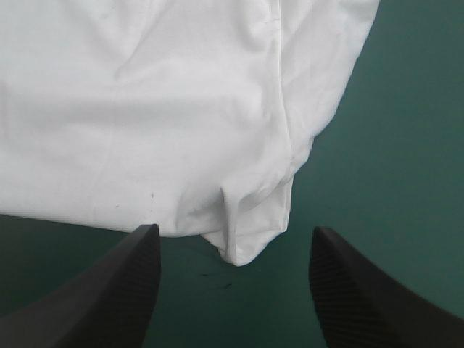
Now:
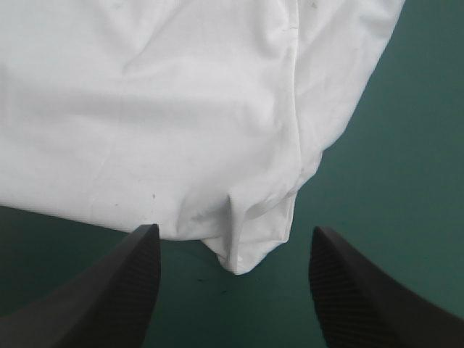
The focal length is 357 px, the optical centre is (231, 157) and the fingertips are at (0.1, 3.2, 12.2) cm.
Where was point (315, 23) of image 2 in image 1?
[296, 13]
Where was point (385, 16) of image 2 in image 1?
out of view
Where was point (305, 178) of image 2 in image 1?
[297, 166]
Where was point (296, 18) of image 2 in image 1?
[278, 10]
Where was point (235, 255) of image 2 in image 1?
[233, 247]
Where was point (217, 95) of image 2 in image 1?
[205, 92]
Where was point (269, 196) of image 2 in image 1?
[261, 186]
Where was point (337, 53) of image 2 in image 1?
[321, 40]
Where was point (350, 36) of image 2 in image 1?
[332, 22]
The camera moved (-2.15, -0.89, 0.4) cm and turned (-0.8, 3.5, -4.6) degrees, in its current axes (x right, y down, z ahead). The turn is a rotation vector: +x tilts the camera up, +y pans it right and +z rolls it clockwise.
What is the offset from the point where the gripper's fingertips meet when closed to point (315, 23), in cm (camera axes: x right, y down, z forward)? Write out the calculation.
In image 1: (296, 13)
Lens distortion: small
Corrected for the turn = (296, 13) rotated by (0.8, -3.5, 4.6) degrees = (285, 13)
Shift in x = 285 − 315 = -30 px
Pixels from centre = 285 − 231 = 54 px
Depth = (focal length × move right − pixels from centre × move ahead) / shift = (357 × (-2.15) − 54 × 0.4) / (-30) = (-767.55 − 21.6) / (-30) = -789.15 / (-30) = 26.3 cm
Right of the camera = (x − centre x) × depth / focal length = (315 − 231) × 26.3 / 357 = 6.2 cm
Down from the camera = (y − centre y) × depth / focal length = (23 − 157) × 26.3 / 357 = -9.9 cm
From the fingertips = (right, down, depth) − fingertips = (6.2, -9.9, 26.3) − (0.1, 3.2, 12.2) = (6.1, -13.1, 14.1) cm
Between the fingers? no
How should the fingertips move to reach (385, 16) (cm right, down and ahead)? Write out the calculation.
In image 1: out of view, so can't triangulate
Depth ≈ 27.7 cm
Right of the camera ≈ 11.8 cm
Down from the camera ≈ -10.8 cm
From the fingertips = (right, down, depth) − fingertips = (11.8, -10.8, 27.7) − (0.1, 3.2, 12.2) = (11.7, -14.0, 15.5) cm
Between the fingers? no
